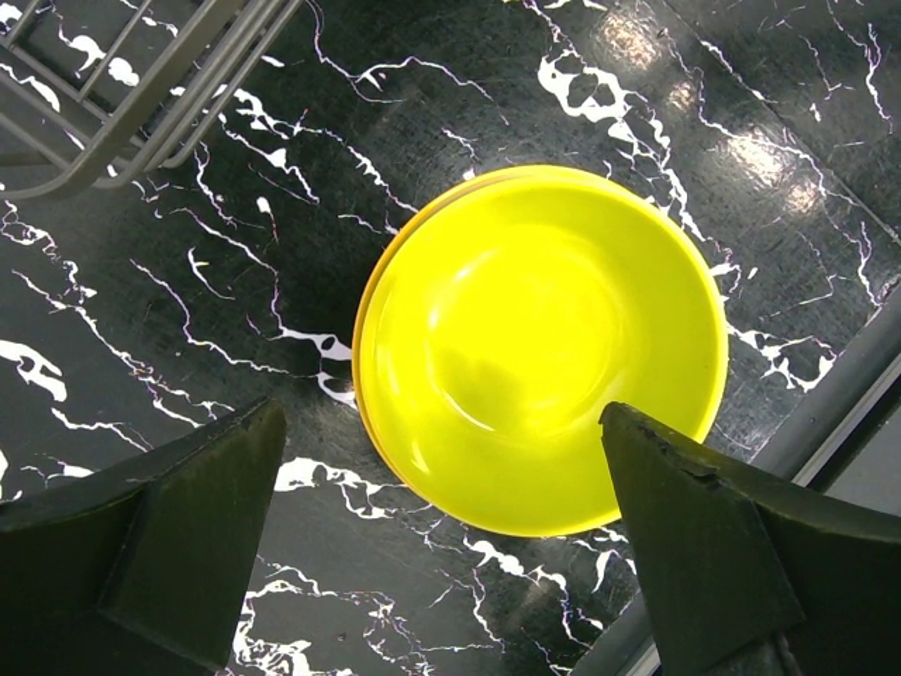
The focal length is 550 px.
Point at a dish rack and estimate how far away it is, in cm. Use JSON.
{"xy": [99, 141], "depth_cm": 12.1}
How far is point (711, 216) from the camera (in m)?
0.253
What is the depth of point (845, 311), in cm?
26.5
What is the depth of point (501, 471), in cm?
19.8
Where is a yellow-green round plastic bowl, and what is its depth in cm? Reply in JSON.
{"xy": [539, 296], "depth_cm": 20.7}
